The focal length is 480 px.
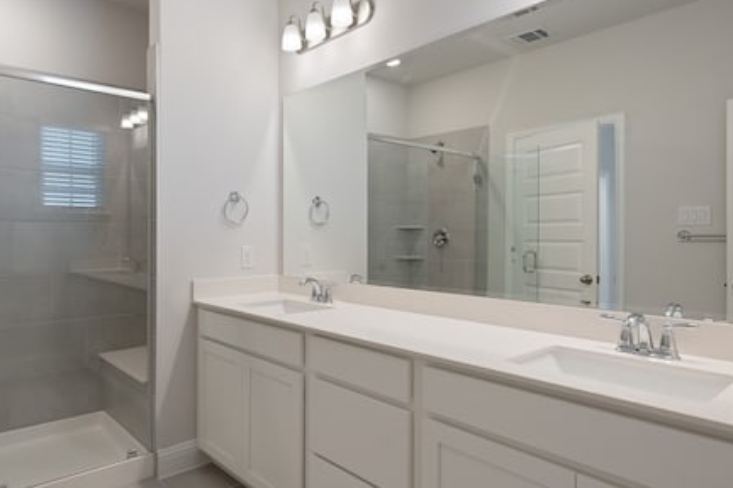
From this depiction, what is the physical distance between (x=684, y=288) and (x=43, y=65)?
309 centimetres

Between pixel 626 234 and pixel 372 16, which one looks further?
pixel 372 16

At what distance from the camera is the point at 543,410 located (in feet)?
3.69

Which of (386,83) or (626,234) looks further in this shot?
(386,83)

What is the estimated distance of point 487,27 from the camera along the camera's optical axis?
1.85 meters

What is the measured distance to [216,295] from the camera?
242cm

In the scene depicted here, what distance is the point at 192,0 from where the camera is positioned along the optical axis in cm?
236

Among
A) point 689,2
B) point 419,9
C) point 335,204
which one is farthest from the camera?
point 335,204

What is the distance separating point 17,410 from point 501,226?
7.76 feet

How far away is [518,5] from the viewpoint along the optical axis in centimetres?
176

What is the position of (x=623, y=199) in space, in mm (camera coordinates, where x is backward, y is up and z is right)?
(-1576, 134, 769)

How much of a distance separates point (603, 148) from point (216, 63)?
185cm

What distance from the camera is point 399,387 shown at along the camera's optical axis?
1.39m

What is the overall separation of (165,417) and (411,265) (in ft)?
4.68

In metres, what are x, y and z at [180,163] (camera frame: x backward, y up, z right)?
(-2.30, 0.40, -0.94)

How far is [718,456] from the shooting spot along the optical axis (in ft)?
3.03

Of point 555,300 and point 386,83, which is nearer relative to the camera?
point 555,300

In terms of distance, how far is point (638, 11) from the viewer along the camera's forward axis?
153cm

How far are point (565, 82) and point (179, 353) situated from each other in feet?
6.68

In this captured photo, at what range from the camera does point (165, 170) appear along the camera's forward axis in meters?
2.24

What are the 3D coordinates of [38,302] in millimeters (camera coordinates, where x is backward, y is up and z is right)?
(-2163, -290, -1624)

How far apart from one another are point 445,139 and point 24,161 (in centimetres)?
194

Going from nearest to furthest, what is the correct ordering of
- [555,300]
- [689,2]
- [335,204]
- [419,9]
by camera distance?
[689,2] → [555,300] → [419,9] → [335,204]
